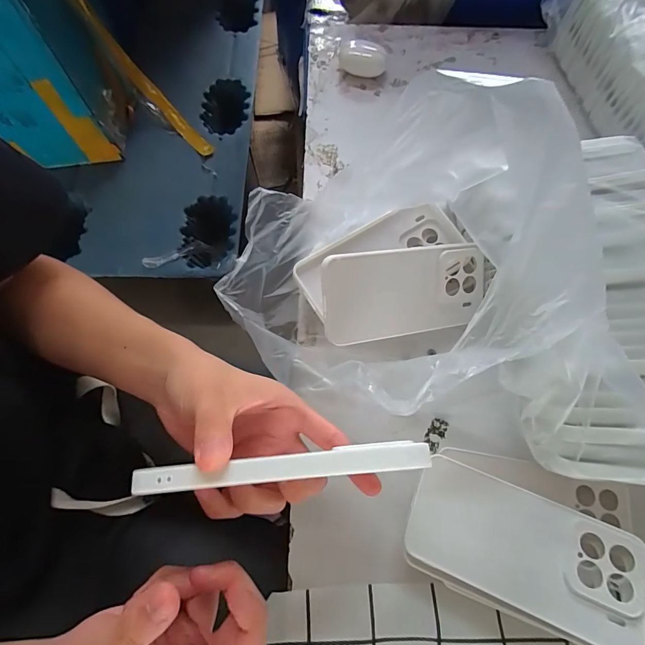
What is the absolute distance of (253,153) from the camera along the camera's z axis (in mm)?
1288

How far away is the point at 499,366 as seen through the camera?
274mm

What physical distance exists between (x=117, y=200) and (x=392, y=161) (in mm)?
1037

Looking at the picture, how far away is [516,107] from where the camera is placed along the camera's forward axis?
0.23 meters

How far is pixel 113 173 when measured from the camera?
1.10m

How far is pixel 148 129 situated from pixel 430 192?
111.5cm

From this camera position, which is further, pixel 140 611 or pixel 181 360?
pixel 181 360

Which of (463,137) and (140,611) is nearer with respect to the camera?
(140,611)

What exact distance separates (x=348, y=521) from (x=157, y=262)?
882 mm

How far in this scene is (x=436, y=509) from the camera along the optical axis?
0.905 feet

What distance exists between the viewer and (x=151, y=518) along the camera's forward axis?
1.261 ft

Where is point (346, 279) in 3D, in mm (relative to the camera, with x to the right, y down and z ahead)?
(19, -34, 300)

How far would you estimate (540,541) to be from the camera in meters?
0.26

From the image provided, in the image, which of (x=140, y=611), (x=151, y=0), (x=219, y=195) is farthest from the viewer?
(x=151, y=0)

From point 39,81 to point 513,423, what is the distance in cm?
115.0

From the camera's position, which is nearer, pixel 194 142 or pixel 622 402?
pixel 622 402

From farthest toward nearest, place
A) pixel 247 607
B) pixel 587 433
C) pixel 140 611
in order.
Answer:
pixel 587 433 → pixel 247 607 → pixel 140 611

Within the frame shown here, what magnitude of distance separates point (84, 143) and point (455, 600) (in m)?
1.27

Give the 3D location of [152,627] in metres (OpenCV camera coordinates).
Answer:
(-0.077, 0.139, 0.169)

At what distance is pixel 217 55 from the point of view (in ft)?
4.01

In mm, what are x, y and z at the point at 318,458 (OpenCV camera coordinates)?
(-2, 66, 182)

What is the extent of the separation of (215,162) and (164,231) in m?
0.26

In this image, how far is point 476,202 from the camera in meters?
0.33
